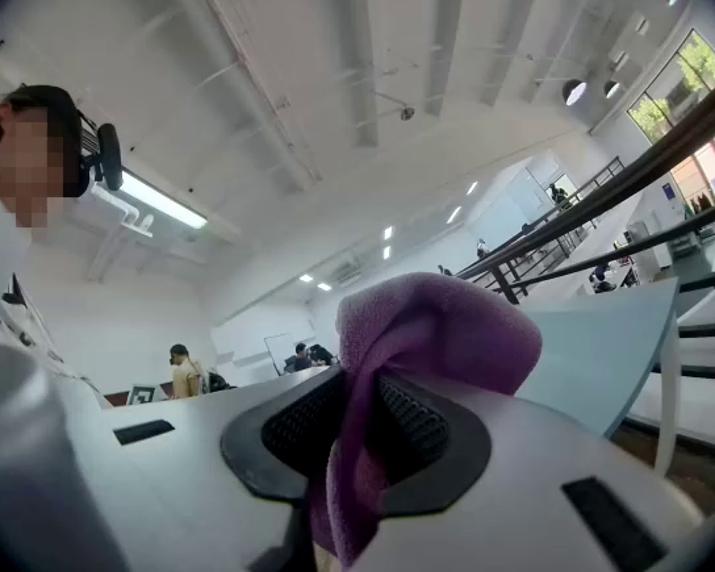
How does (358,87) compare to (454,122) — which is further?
(454,122)

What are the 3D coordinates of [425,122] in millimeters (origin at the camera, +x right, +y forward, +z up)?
(1331, 3047, 3178)

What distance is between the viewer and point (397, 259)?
686.4 centimetres

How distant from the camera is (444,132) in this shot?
3.04 meters

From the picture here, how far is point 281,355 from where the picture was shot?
4.41 metres

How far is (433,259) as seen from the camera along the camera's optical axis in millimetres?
6734

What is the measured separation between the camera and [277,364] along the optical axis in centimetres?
410.2

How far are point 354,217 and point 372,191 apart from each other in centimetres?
56.7

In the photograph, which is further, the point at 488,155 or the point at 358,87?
the point at 488,155

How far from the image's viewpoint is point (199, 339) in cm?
270.9

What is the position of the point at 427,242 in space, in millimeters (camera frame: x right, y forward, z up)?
(2552, 6836, 1552)

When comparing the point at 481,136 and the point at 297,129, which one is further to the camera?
the point at 481,136

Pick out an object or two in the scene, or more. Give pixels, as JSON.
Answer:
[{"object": "cloth", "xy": [455, 335]}]

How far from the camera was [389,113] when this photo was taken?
6.455ft

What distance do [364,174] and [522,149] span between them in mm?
3385

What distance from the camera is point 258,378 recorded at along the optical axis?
3.55 m

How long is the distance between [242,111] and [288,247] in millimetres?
2029

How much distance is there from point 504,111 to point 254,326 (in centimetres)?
762.6
